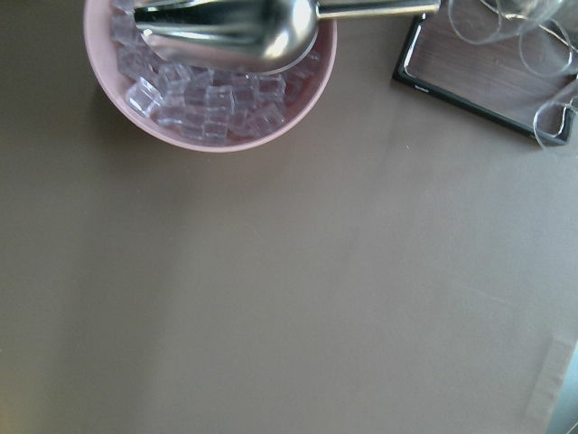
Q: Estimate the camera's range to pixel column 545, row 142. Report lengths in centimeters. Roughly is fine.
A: ~48cm
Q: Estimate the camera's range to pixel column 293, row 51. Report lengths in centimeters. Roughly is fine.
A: ~29cm
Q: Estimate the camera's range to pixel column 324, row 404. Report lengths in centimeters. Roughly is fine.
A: ~44cm
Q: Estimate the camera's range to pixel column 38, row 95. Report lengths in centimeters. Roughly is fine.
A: ~41cm
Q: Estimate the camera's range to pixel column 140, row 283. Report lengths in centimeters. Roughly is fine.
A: ~42cm
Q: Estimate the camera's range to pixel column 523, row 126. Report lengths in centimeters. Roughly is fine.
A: ~47cm
